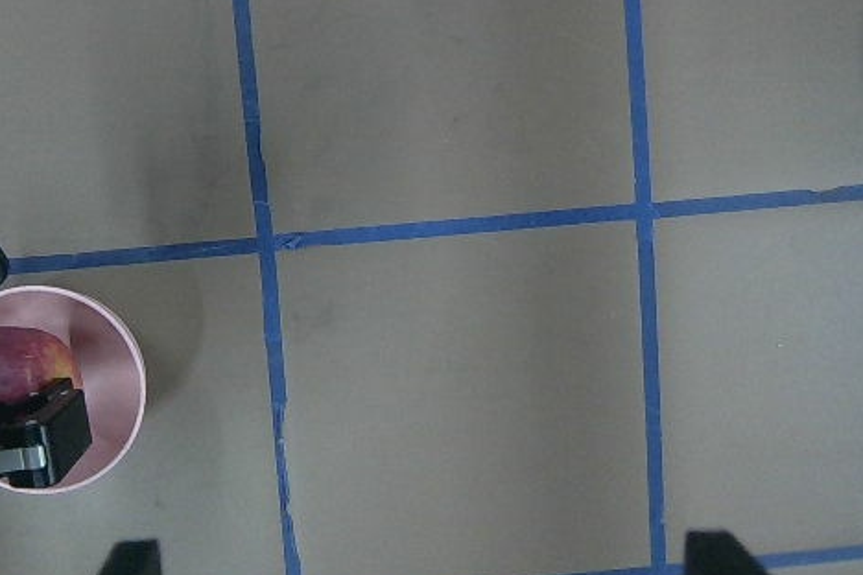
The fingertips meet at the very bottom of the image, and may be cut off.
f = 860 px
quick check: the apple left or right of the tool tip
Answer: Left.
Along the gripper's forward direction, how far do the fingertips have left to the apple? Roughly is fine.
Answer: 24 cm.
